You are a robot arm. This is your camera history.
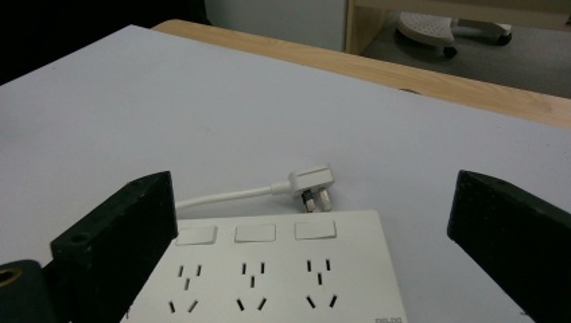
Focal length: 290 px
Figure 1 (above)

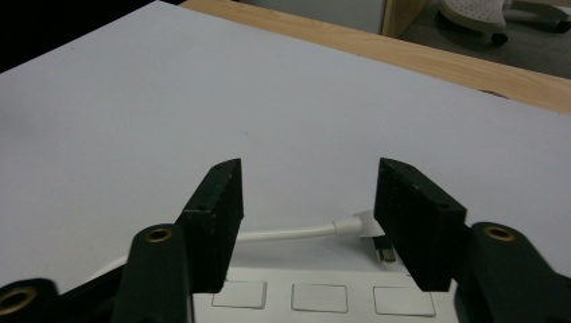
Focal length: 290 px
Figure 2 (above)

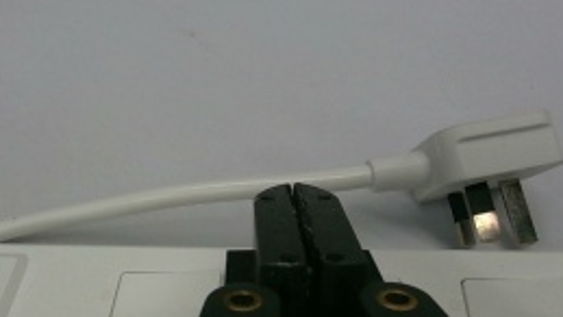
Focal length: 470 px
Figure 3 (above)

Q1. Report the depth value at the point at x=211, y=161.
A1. about 18.1 centimeters

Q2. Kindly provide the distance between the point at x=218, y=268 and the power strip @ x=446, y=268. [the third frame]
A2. about 5.8 centimeters

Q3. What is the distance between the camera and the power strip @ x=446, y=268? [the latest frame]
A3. about 12.0 centimeters

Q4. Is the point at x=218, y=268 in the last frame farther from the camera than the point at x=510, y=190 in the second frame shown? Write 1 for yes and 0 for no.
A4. 0

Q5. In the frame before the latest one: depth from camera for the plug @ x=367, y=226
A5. about 17.8 centimeters

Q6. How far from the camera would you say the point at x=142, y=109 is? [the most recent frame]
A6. about 20.3 centimeters

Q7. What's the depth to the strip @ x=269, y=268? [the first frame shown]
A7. about 19.7 centimeters

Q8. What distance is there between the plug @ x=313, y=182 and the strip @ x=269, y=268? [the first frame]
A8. about 7.5 centimeters

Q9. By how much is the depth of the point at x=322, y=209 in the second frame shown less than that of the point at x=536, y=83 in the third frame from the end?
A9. 114.7 centimeters

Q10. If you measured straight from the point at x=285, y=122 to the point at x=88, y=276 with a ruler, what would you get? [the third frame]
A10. about 10.0 centimeters

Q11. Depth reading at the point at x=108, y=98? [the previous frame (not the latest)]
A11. about 33.9 centimeters

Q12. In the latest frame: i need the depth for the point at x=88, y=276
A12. about 12.2 centimeters

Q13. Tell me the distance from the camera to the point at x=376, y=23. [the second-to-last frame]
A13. about 133.9 centimeters

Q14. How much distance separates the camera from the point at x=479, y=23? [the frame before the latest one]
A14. about 142.3 centimeters

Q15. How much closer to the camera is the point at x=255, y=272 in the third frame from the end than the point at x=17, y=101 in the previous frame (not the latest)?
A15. 15.6 centimeters

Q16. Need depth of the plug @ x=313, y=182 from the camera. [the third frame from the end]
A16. about 23.6 centimeters

